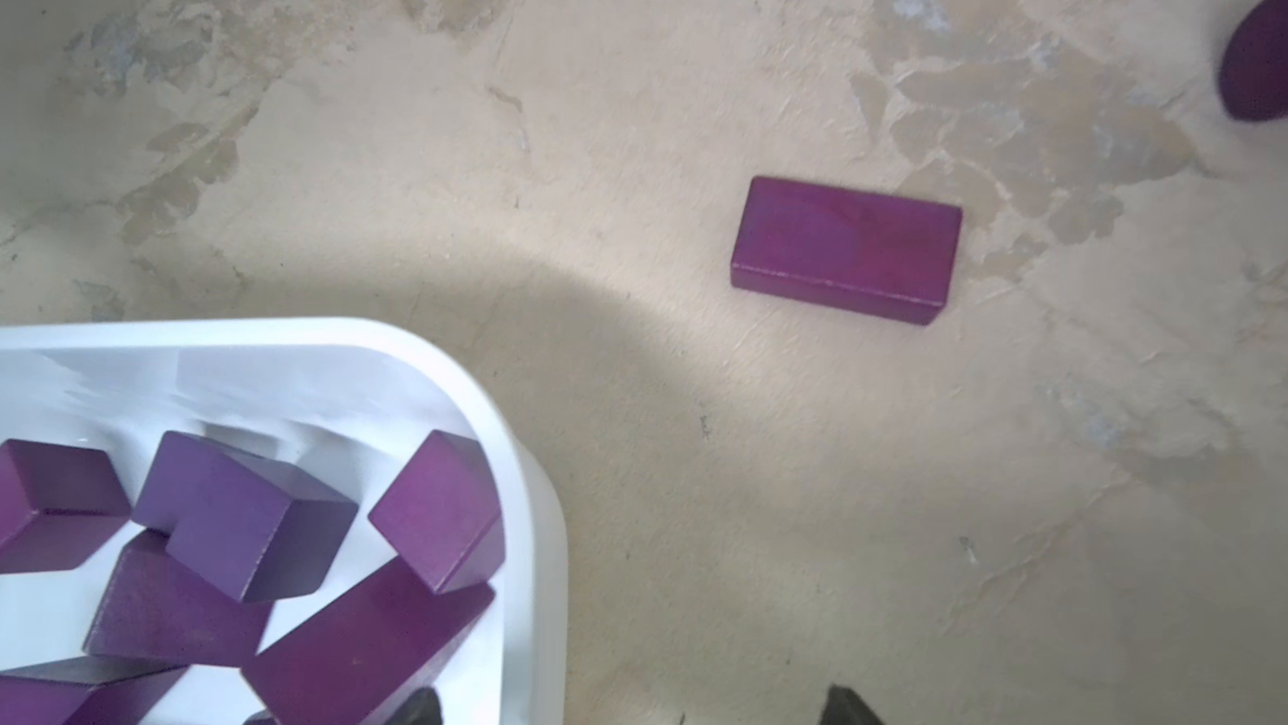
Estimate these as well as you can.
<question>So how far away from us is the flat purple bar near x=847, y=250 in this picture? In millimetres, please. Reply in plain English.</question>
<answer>The flat purple bar near x=847, y=250 sits 157 mm from the camera.</answer>
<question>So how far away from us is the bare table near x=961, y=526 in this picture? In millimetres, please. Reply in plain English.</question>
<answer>The bare table near x=961, y=526 sits 152 mm from the camera.</answer>
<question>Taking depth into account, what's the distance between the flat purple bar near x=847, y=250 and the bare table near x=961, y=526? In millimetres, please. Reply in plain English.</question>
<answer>The segment joining the flat purple bar near x=847, y=250 and the bare table near x=961, y=526 has a length of 79 mm.</answer>
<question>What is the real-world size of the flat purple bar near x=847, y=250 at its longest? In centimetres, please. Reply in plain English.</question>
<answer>A ruler laid along the flat purple bar near x=847, y=250 would read about 6.0 cm.</answer>
